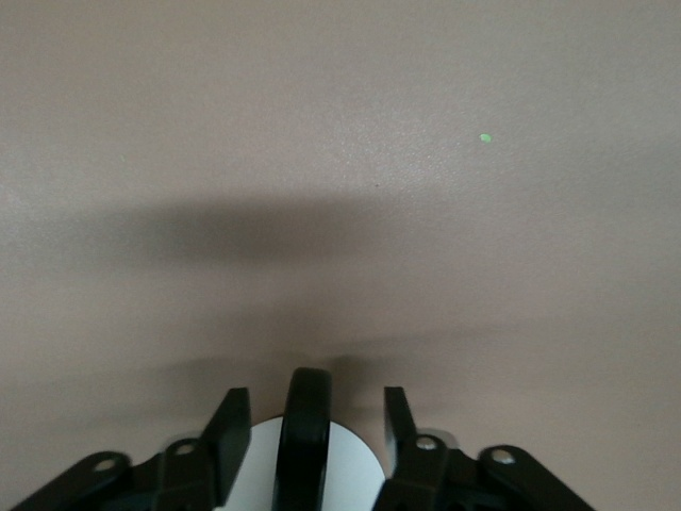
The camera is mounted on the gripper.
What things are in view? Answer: Black gripper fingers, a white rounded part, a plain pale surface, a small green spot
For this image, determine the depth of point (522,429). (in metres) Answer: I'd say 0.203 meters.
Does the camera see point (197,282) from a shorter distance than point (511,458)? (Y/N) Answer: N.
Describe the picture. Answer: Three black gripper fingers and a white rounded part show at the bottom, in front of a plain greyish-beige surface with soft shadows and a small green spot.
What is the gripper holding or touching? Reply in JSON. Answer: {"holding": null, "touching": null}
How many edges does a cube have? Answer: Twelve edges
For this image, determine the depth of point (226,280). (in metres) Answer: Close to 0.190 meters.
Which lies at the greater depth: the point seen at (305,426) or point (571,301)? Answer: Point (571,301) lies farther out.
